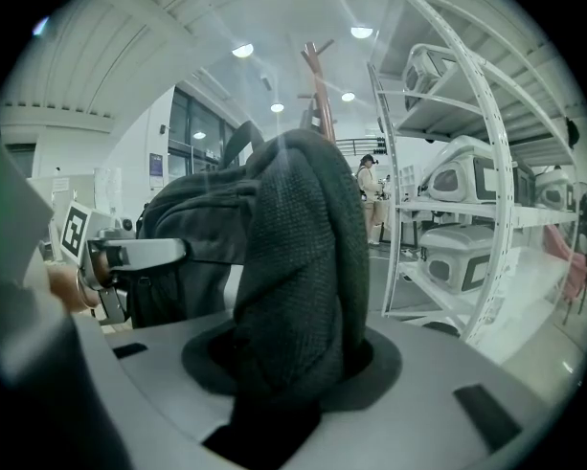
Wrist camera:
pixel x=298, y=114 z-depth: 4.68 m
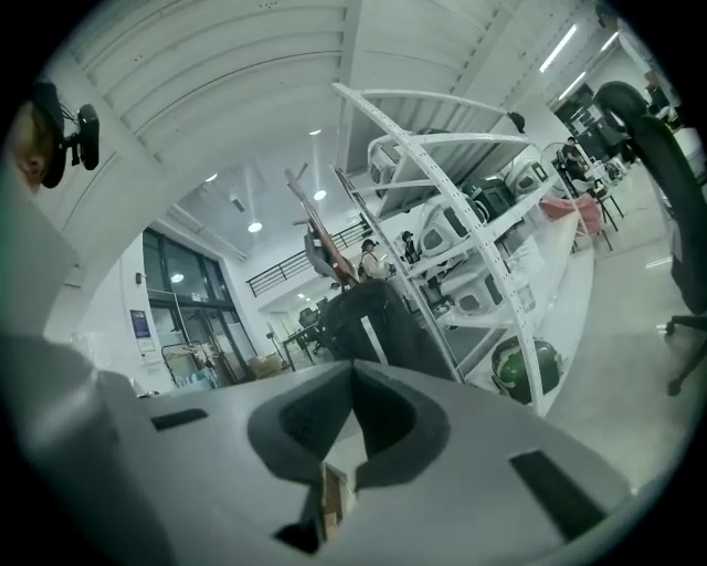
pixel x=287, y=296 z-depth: 5.70 m
